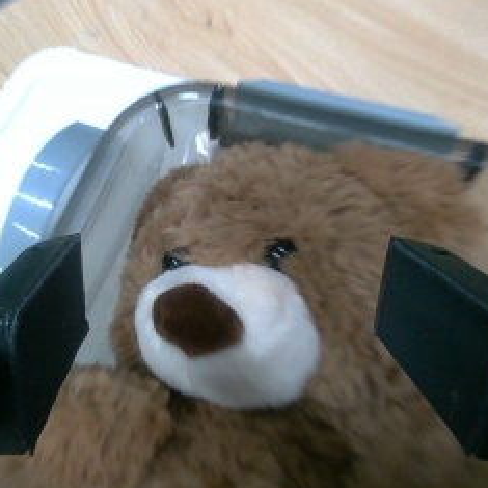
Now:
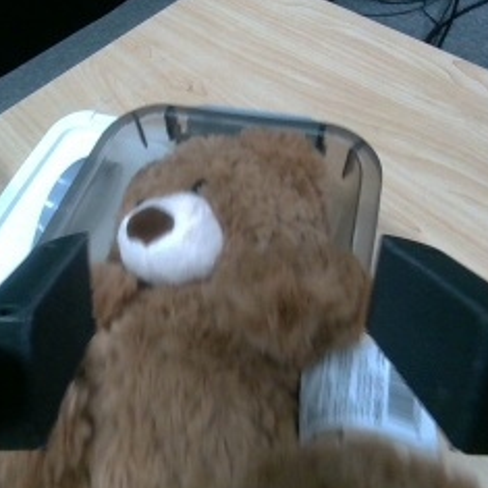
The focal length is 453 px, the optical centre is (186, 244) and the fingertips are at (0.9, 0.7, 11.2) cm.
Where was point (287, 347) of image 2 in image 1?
out of view
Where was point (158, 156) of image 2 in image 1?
[192, 162]
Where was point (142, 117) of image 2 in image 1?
[170, 99]
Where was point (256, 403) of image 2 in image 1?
out of view
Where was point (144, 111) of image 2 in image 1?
[174, 90]
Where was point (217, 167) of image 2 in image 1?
[310, 219]
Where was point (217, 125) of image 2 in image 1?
[293, 126]
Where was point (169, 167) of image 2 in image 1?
[223, 205]
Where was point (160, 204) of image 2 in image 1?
[216, 286]
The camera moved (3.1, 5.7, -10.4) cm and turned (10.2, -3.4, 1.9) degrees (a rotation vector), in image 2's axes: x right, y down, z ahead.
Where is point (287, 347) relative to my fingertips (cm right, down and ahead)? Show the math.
Match in image 1: out of view, so can't triangulate
Depth by eye ≈ 19.0 cm
Right of the camera = (x − centre x) × depth / focal length = (287 − 186) × 19.0 / 453 = 4.2 cm
Down from the camera = (y − centre y) × depth / focal length = (347 − 244) × 19.0 / 453 = 4.3 cm
From the fingertips = (right, down, depth) − fingertips = (4.2, 4.3, 19.0) − (0.9, 0.7, 11.2) = (3.3, 3.6, 7.8) cm
Between the fingers? no
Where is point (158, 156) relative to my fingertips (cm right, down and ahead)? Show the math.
Match in image 1: (192, 162)
Lens distortion: small
Corrected for the turn = (192, 162) rotated by (-10.2, 3.4, -1.9) degrees = (217, 243)
Disparity in y = 243 − 156 = 87 px
Pixels from centre = 243 − 244 = -1 px
Depth = (focal length × move down − pixels from centre × move ahead) / disparity = (453 × 5.7 − (-1) × (-10.4)) / 87 = (2582.1 − 10.4) / 87 = 2571.7 / 87 = 29.6 cm
Right of the camera = (x − centre x) × depth / focal length = (158 − 186) × 29.6 / 453 = -1.8 cm
Down from the camera = (y − centre y) × depth / focal length = (156 − 244) × 29.6 / 453 = -5.8 cm
From the fingertips = (right, down, depth) − fingertips = (-1.8, -5.8, 29.6) − (0.9, 0.7, 11.2) = (-2.7, -6.5, 18.4) cm
Between the fingers? no
